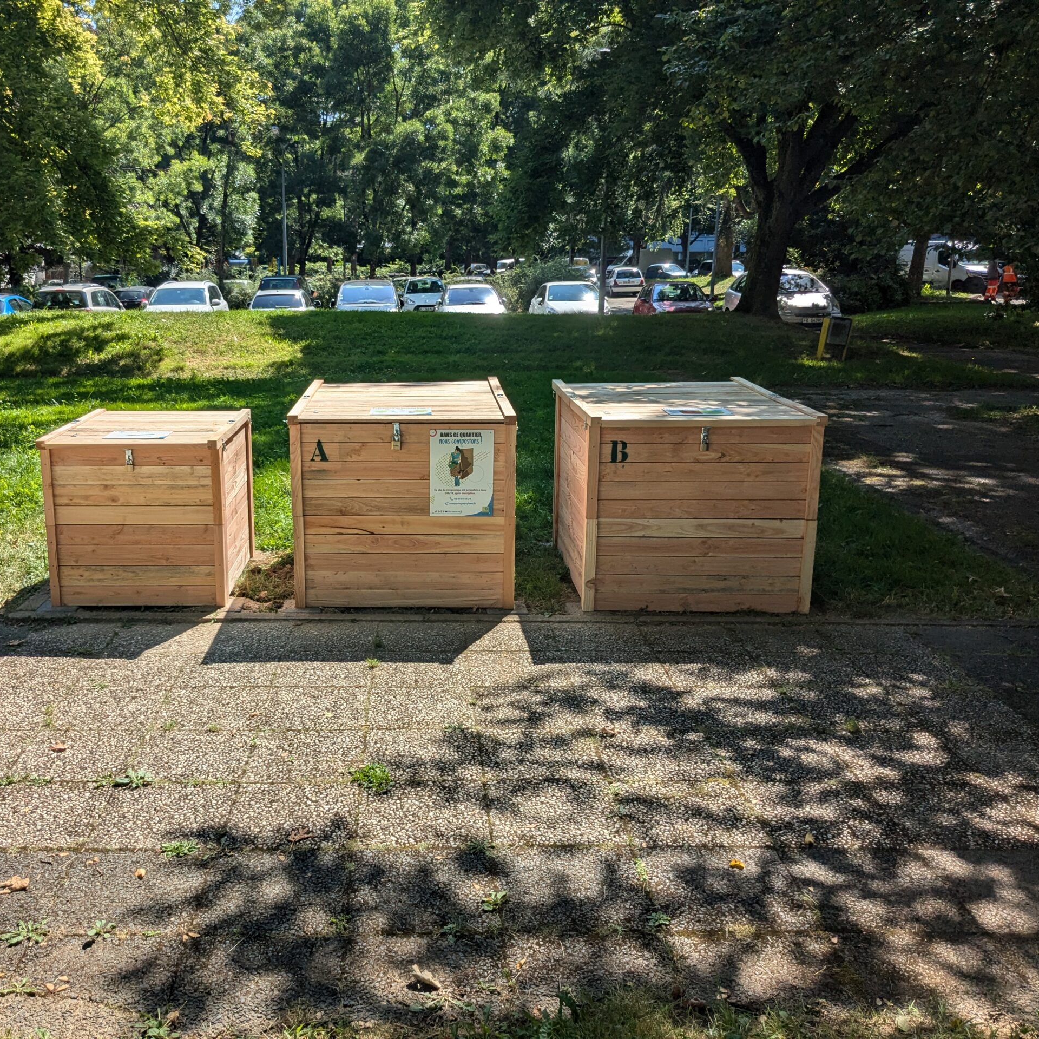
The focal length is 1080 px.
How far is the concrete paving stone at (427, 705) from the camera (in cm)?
410.7
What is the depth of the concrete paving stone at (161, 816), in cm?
334.9
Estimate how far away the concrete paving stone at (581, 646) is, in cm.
487.4
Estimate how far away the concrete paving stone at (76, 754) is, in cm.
374.6
